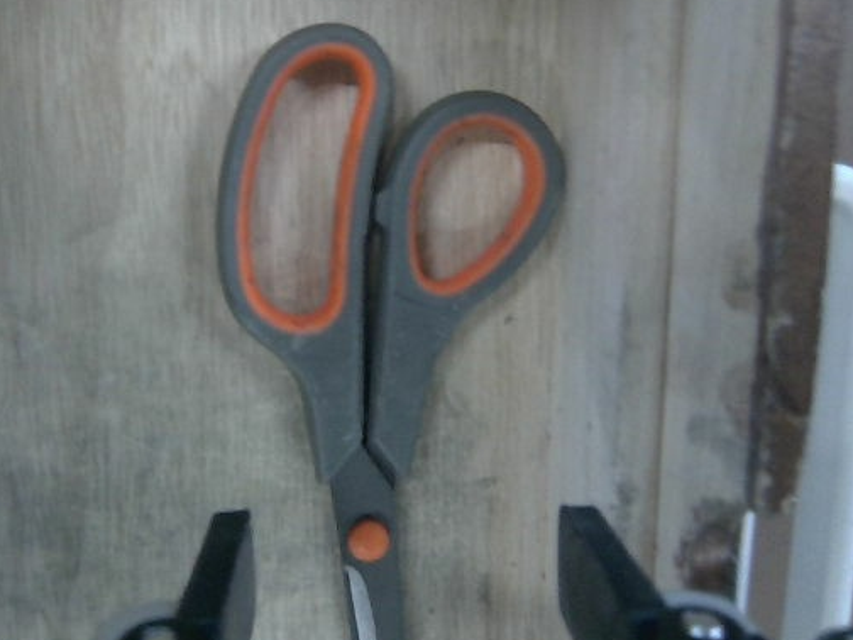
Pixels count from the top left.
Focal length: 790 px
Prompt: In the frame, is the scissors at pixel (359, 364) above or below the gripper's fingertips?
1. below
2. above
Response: 2.

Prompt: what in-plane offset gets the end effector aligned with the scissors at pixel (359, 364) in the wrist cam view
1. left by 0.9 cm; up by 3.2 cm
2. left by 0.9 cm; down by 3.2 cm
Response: 1.

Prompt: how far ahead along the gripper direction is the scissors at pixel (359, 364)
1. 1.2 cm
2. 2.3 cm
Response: 2.

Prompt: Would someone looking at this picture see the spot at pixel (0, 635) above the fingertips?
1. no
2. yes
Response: 1.

